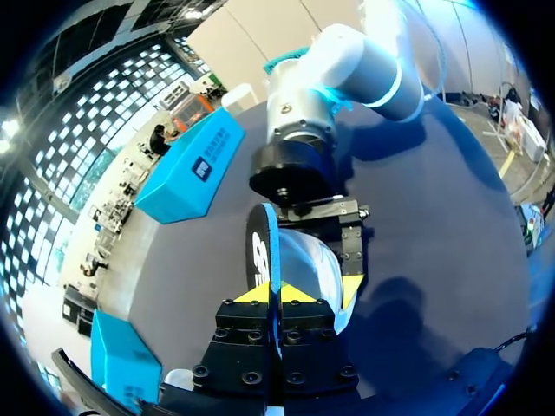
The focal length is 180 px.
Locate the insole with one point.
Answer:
(262, 247)

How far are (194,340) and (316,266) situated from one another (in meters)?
0.293

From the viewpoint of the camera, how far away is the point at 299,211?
0.630 feet

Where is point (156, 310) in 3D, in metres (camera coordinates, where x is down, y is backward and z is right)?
(0.256, -0.351, -0.310)

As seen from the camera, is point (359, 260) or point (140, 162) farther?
point (140, 162)

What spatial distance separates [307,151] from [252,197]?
251 millimetres

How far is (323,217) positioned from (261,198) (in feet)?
0.688

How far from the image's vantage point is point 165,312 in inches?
13.08

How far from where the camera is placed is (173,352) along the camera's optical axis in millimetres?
254

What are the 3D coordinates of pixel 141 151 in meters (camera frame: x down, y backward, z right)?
(-2.681, -6.116, -5.871)

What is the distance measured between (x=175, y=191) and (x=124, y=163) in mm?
8066

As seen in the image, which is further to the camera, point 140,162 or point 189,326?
point 140,162

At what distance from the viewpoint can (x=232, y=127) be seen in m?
0.576

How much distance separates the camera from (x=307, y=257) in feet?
0.443

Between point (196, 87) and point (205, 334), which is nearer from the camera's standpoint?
point (205, 334)

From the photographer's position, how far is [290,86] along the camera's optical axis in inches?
8.46

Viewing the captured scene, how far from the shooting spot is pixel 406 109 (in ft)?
0.592

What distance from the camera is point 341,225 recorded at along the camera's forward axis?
0.170m

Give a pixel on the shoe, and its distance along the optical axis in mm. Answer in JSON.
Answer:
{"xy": [308, 261], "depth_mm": 134}
